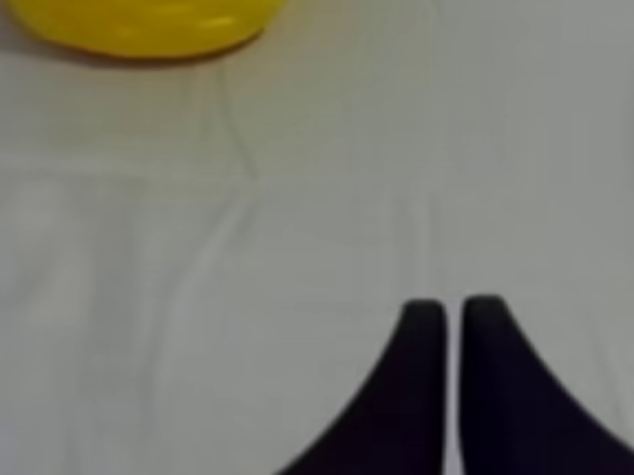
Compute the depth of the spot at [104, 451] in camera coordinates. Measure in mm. 286 millimetres.
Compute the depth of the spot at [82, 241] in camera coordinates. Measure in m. 0.342 metres.
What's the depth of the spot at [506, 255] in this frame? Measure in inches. 14.0 inches.
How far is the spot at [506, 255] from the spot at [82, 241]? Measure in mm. 177 millimetres.
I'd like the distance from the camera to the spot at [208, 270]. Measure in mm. 339 millimetres.
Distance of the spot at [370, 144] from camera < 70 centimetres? Yes.
